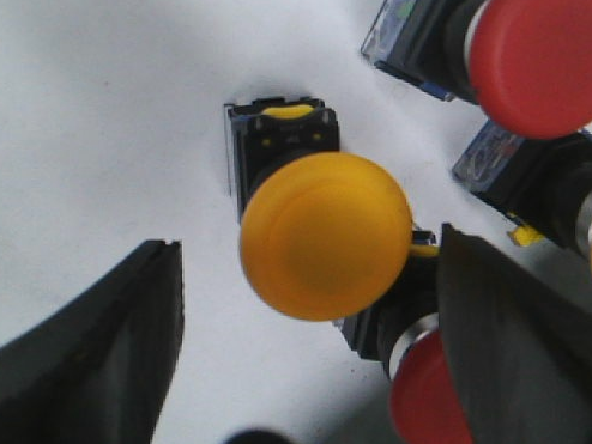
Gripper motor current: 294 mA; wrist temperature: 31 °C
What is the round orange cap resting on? A black and clear base
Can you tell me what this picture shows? Several round-topped push buttons with black bases, one orange and others red, lie on a pale surface between two dark gripper fingers.
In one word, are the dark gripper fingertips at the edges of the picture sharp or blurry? Blurry
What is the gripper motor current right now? The gripper motor current is 294 mA.
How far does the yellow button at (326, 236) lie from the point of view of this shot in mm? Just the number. 126
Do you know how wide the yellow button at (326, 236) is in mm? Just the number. 38
